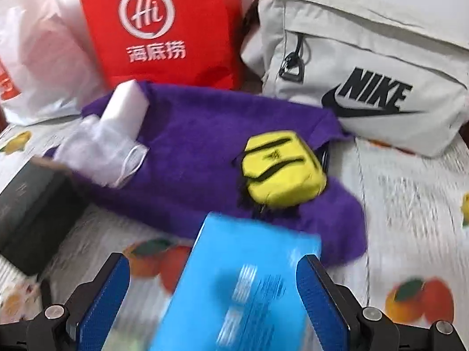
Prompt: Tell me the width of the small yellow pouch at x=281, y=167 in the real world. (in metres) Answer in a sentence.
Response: The small yellow pouch at x=281, y=167 is roughly 0.074 metres across.

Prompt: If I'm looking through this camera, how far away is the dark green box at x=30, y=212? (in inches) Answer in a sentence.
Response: Looking through the camera, the dark green box at x=30, y=212 is about 8.6 inches away.

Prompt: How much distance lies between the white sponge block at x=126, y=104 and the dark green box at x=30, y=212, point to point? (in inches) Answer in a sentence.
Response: The dark green box at x=30, y=212 lies at a distance from the white sponge block at x=126, y=104 of about 7.5 inches.

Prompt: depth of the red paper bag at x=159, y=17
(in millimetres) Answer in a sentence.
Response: In camera coordinates, the red paper bag at x=159, y=17 has a depth of 325 millimetres.

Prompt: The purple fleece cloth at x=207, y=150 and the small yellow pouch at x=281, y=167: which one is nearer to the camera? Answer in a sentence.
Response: In the depth comparison of the purple fleece cloth at x=207, y=150 and the small yellow pouch at x=281, y=167, the closer one is the small yellow pouch.

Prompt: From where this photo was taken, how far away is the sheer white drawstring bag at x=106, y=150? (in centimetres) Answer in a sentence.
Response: Relative to the camera, the sheer white drawstring bag at x=106, y=150 sits at a depth of 30.8 centimetres.

